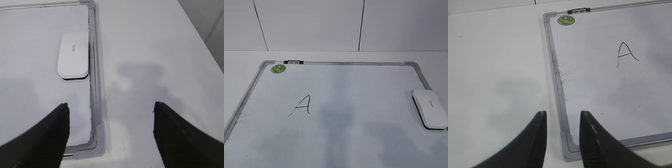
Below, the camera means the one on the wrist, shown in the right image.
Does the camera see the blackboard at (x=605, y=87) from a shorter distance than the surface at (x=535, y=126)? No
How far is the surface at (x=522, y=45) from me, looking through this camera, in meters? It's about 0.478 meters away.
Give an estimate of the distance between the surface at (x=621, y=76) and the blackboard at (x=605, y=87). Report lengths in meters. Around 0.051 meters.
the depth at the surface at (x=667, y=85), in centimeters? It's 37.1 centimeters away.
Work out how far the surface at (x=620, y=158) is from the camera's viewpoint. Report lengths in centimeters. I'd estimate 6.6 centimeters.
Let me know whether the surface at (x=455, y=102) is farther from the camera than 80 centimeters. No
